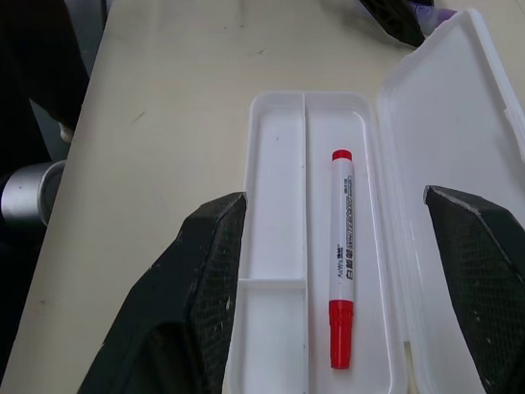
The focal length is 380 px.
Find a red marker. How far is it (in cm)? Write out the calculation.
Location: (342, 253)
Edge pixels: (340, 368), (344, 149)
Span in the image = sqrt((344 - 340)^2 + (368 - 149)^2) = 219 px
Actual span: about 12.9 cm
Distance from the camera = focal length * actual span / span in the image = 380 * 12.9 / 219 = 22.4 cm
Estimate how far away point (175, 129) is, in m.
0.273
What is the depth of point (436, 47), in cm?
23.0
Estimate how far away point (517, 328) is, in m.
0.063
